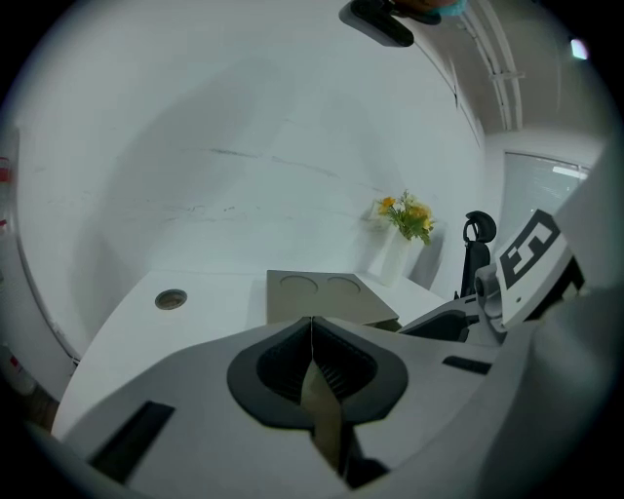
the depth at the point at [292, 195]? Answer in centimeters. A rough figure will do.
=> 35
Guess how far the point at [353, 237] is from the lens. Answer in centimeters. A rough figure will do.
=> 48
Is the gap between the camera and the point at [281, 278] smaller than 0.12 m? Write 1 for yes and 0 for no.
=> 0
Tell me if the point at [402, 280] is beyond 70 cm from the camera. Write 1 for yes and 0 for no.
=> 0
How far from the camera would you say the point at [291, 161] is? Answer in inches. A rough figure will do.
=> 13
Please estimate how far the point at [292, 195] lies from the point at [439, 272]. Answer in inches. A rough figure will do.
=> 55
